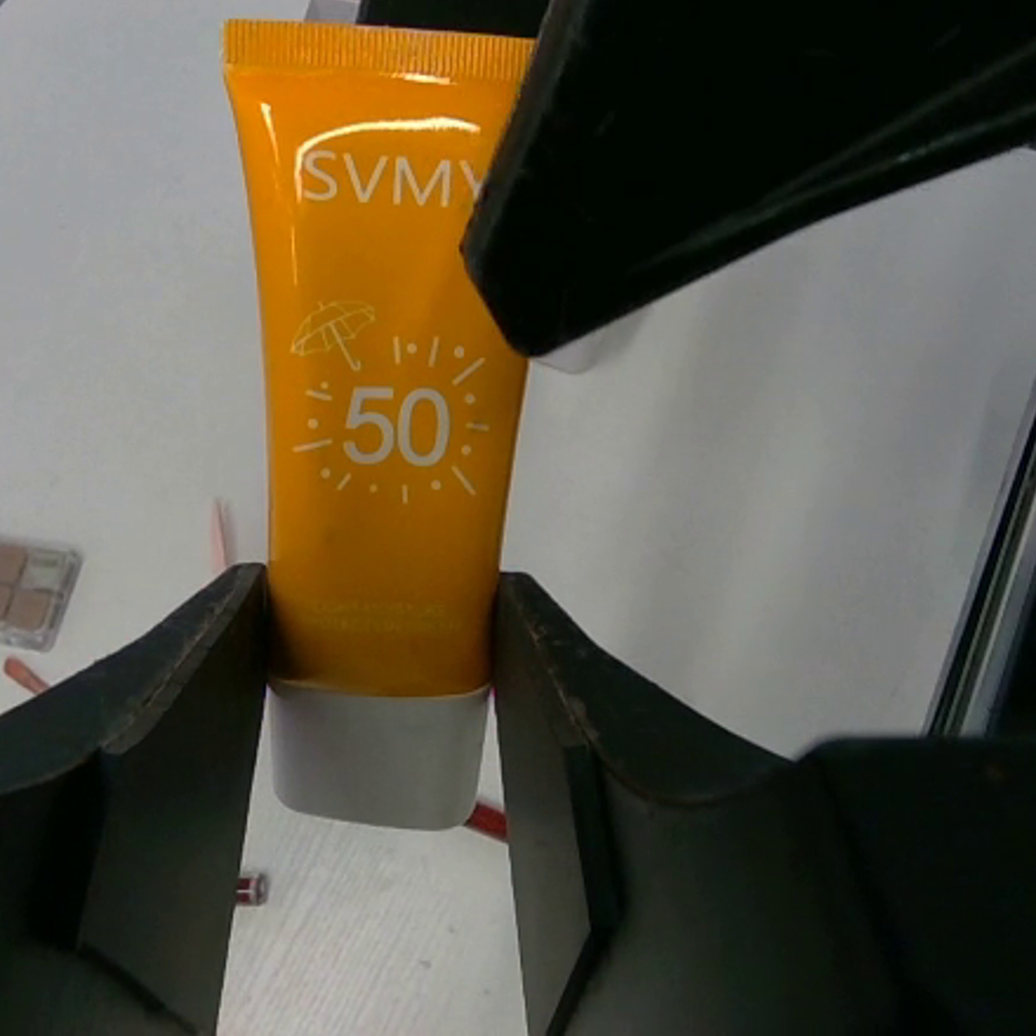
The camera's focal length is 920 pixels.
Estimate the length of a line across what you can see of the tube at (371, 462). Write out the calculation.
Actual size ≈ 11.2 cm
Edge pixels: (366, 822), (378, 28)
Size in pixels = sqrt((378 - 366)^2 + (822 - 28)^2) = 794 px
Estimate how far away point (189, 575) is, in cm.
45.4
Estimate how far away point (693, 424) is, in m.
0.462
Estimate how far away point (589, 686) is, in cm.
9.5
